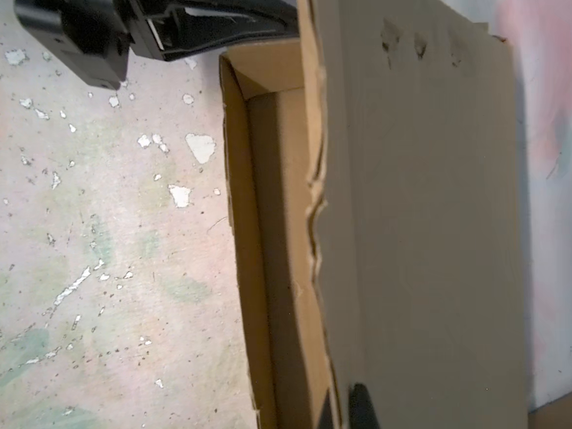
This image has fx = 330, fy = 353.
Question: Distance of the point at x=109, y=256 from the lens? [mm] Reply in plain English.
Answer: The depth of the point at x=109, y=256 is 257 mm.

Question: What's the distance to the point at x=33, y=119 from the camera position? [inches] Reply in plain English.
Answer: The point at x=33, y=119 lies at roughly 10.0 in from the camera.

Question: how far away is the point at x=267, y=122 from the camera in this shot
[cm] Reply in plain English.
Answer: The point at x=267, y=122 appears at a camera distance of 23.9 cm.

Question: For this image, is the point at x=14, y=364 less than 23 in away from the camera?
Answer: yes

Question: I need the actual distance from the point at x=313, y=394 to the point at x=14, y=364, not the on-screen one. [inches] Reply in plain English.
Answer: As the crow flies, the point at x=313, y=394 to the point at x=14, y=364 is 8.2 in.

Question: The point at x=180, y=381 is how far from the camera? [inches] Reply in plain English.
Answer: Measured from the camera, the point at x=180, y=381 is 10.3 in away.

